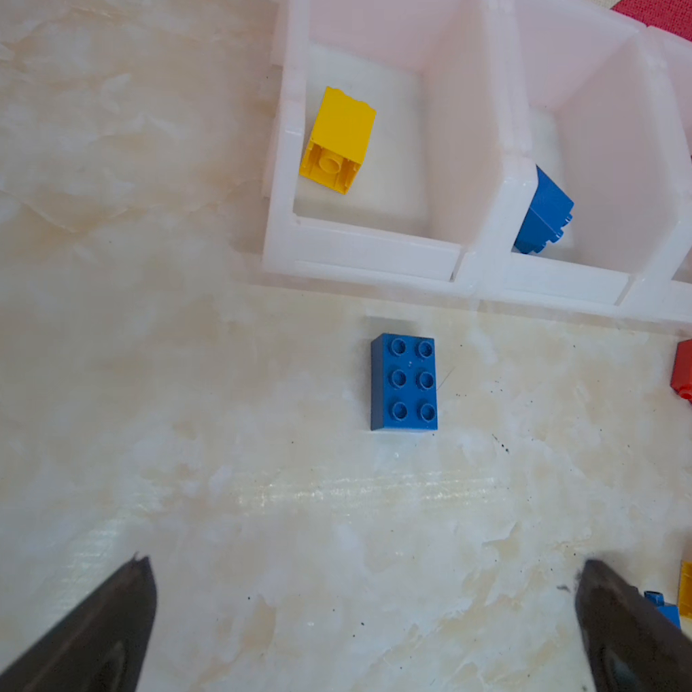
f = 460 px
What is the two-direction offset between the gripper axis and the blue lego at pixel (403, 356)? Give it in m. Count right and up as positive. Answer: (0.023, -0.041)
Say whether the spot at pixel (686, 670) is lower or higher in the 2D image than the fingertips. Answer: lower
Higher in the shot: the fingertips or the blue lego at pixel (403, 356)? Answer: the blue lego at pixel (403, 356)
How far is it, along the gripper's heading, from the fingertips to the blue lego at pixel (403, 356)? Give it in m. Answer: 0.153
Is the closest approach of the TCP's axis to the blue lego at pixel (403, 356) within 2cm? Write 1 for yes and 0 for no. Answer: 0
